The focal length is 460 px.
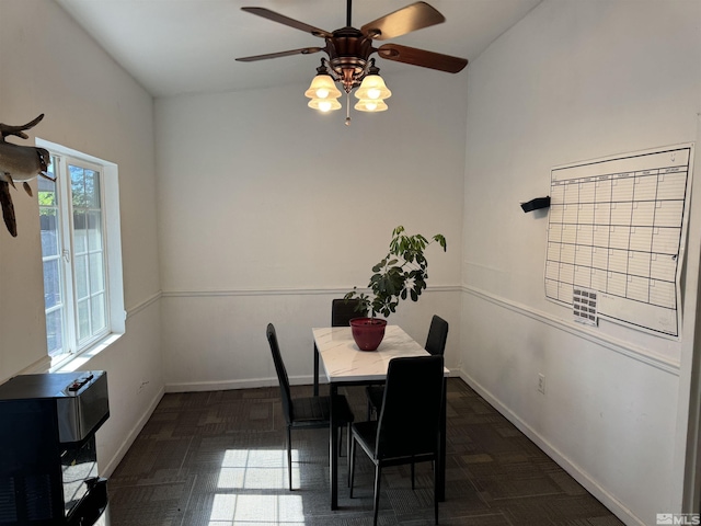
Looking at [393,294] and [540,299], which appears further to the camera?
[540,299]

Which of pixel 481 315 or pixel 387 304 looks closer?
pixel 387 304

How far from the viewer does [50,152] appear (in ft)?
7.93

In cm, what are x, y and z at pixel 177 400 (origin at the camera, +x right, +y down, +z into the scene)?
(-155, 123, 412)

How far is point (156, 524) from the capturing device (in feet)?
8.03

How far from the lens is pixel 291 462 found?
2953 millimetres

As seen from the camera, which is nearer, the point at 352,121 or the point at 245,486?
the point at 245,486

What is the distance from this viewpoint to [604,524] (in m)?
2.43

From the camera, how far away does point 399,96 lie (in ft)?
14.3

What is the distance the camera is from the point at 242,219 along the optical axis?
4258 mm

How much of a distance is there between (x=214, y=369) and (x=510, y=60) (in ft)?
12.1

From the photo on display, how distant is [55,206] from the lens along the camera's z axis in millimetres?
2514

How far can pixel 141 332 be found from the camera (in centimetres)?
365

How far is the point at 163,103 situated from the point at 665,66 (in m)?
3.70

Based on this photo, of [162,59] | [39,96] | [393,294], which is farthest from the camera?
[162,59]

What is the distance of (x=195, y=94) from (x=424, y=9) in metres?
2.88

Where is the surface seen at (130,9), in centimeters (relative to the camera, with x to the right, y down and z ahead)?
(-116, -133, 242)

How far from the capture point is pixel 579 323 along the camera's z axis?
279 cm

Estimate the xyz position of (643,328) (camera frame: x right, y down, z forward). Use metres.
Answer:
(1.47, 0.33, 2.31)

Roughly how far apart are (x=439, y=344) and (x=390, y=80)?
8.60ft

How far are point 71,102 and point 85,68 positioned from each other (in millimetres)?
325

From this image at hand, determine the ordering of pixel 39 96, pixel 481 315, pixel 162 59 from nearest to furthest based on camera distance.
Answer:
1. pixel 39 96
2. pixel 162 59
3. pixel 481 315

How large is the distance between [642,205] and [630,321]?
0.60 metres
